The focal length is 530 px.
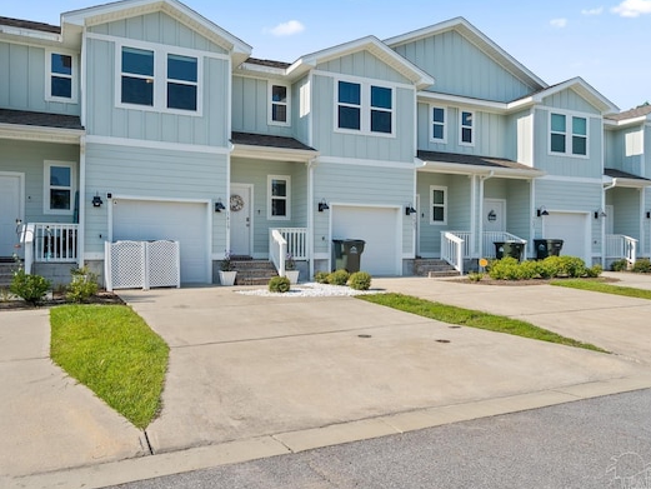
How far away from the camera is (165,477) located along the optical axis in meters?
3.13

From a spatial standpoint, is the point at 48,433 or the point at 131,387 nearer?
the point at 48,433

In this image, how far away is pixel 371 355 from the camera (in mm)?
6200

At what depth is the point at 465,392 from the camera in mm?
5061

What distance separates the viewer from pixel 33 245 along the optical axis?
38.9ft

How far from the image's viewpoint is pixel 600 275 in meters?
16.6

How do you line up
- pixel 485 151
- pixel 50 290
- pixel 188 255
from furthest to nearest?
1. pixel 485 151
2. pixel 188 255
3. pixel 50 290

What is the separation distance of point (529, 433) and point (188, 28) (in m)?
12.6

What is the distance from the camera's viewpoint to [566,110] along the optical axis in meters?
19.2

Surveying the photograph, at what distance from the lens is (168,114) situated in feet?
42.8

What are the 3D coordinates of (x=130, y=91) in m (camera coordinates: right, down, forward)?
(-4.76, -3.73, 12.69)

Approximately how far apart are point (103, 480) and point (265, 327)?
467cm

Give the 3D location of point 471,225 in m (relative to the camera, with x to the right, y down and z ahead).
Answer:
(4.79, -0.62, 17.63)

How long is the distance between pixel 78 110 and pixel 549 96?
1520cm

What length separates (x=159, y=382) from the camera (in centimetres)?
484

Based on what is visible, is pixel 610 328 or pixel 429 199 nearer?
pixel 610 328

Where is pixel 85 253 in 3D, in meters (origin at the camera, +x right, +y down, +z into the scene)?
(-5.63, 0.20, 12.17)

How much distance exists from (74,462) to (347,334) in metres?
4.48

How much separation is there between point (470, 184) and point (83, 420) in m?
15.6

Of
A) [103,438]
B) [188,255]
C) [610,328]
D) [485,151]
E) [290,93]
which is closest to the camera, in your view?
[103,438]

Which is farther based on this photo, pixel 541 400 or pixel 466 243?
pixel 466 243

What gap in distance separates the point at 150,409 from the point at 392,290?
27.5ft

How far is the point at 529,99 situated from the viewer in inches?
716
